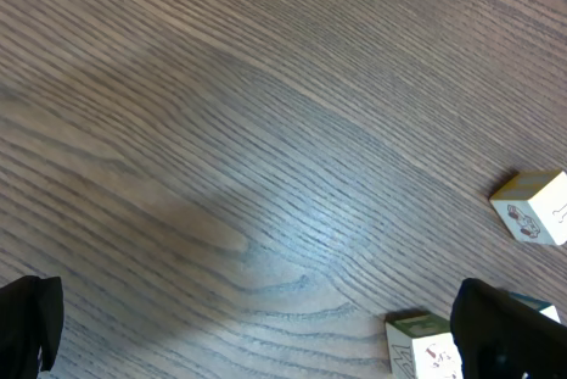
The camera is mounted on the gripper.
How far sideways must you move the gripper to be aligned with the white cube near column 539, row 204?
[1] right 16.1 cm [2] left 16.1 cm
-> [1] right 16.1 cm
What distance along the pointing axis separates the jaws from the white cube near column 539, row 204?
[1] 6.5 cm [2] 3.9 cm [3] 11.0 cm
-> [3] 11.0 cm
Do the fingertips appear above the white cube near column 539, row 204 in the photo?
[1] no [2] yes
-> [1] no
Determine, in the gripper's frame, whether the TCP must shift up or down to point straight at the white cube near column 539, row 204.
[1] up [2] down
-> [2] down
